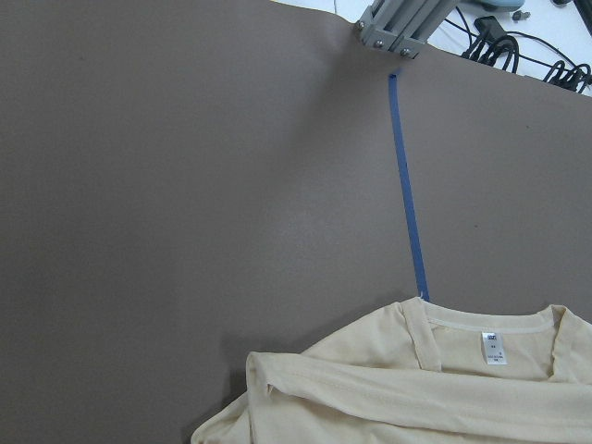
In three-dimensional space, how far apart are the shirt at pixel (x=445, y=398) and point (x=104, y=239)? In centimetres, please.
27.0 centimetres
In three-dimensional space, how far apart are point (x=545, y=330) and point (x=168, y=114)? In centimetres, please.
37.4 centimetres
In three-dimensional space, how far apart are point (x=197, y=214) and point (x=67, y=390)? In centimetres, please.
13.5 centimetres
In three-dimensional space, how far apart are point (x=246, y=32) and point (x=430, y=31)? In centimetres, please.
18.3 centimetres
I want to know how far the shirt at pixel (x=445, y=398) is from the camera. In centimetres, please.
32.4 centimetres
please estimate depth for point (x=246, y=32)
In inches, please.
15.4 inches
